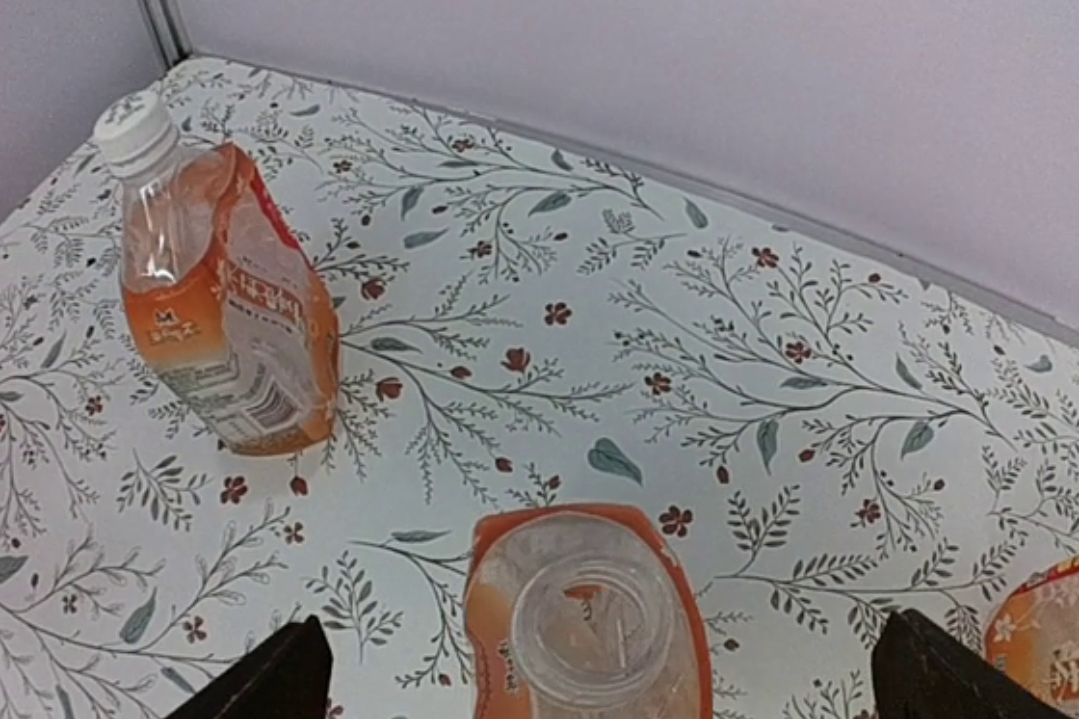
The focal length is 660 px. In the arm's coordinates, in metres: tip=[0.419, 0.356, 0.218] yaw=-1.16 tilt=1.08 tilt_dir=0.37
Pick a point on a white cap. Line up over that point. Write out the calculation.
White cap: at (133, 132)
Going straight down, the gripper lands at: (589, 691)
Error right in the picture ≈ -0.160 m
Error up in the picture ≈ 0.155 m
Picture right, in the arm's axes = (cos(yaw), sin(yaw)) = (cos(-1.16), sin(-1.16)) = (0.399, -0.917)
Picture up, in the arm's axes = (-sin(yaw), cos(yaw)) = (0.917, 0.399)
Move = error right × picture right + error up × picture up = -0.160 × (0.399, -0.917) + 0.155 × (0.917, 0.399) = (0.078, 0.209) m
New position = tip + move = (0.419, 0.356) + (0.078, 0.209) = (0.497, 0.565) m
Distance to move = √(0.078² + 0.209²) = 0.223 m
Lined up before the move (within 0.02 m)? 0.223 ≥ 0.02, so no
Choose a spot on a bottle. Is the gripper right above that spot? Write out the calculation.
Bottle: at (232, 319)
Going straight down, the gripper lands at: (589, 691)
Error right in the picture ≈ -0.141 m
Error up in the picture ≈ 0.135 m
Picture right, in the arm's axes = (cos(yaw), sin(yaw)) = (cos(-1.16), sin(-1.16)) = (0.399, -0.917)
Picture up, in the arm's axes = (-sin(yaw), cos(yaw)) = (0.917, 0.399)
Move = error right × picture right + error up × picture up = -0.141 × (0.399, -0.917) + 0.135 × (0.917, 0.399) = (0.068, 0.183) m
New position = tip + move = (0.419, 0.356) + (0.068, 0.183) = (0.487, 0.539) m
Distance to move = √(0.068² + 0.183²) = 0.195 m
Lined up (within 0.02 m)? 0.195 ≥ 0.02, so no
